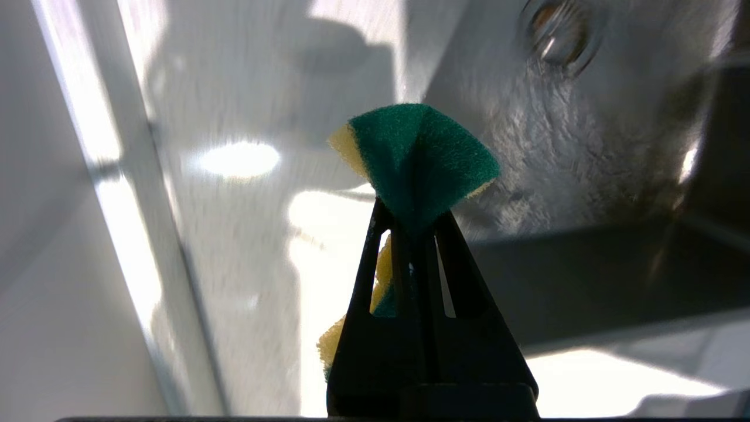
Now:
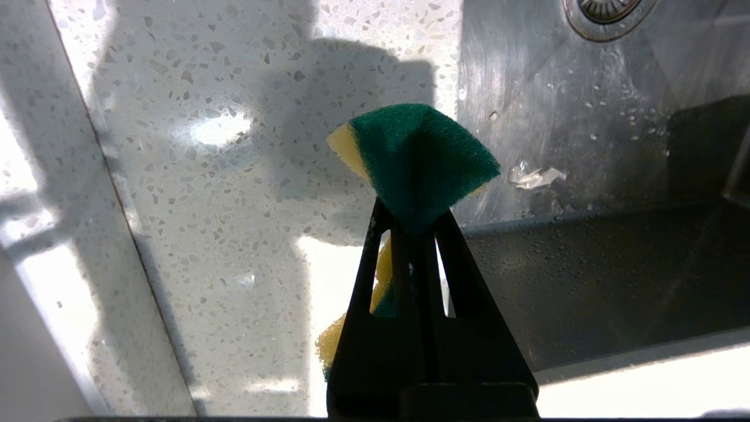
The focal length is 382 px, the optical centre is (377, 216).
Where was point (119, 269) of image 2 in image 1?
[169, 254]
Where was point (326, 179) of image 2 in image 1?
[313, 193]
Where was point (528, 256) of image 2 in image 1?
[497, 266]
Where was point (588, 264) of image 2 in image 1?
[548, 272]
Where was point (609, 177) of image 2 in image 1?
[569, 198]
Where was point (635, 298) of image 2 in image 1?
[584, 298]
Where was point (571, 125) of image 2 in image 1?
[532, 153]
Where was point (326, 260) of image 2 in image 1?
[314, 253]
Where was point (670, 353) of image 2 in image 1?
[606, 341]
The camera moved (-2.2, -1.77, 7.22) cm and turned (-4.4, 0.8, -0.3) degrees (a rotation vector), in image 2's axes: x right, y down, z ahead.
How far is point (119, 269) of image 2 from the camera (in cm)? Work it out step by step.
In image 1: (169, 254)
Lens distortion: small
With the camera's turn undone = (169, 254) rotated by (4.4, -0.8, 0.3) degrees = (163, 224)
Shift in y = 224 - 269 = -45 px
Pixels from centre = 224 - 216 = 8 px
Depth = (focal length * move down - pixels from centre * move ahead) / shift = (382 * (-1.77) - 8 * 7.22) / (-45) = (-676.14 - 57.76) / (-45) = -733.9 / (-45) = 16.3 cm
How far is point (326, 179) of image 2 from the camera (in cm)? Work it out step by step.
In image 1: (313, 193)
Lens distortion: small
With the camera's turn undone = (313, 193) rotated by (4.4, -0.8, 0.3) degrees = (307, 163)
Shift in x = 307 - 326 = -19 px
Pixels from centre = 307 - 377 = -70 px
Depth = (focal length * move right - pixels from centre * move ahead) / shift = (382 * (-2.2) - (-70) * 7.22) / (-19) = (-840.4 - (-505.4)) / (-19) = -335 / (-19) = 17.6 cm
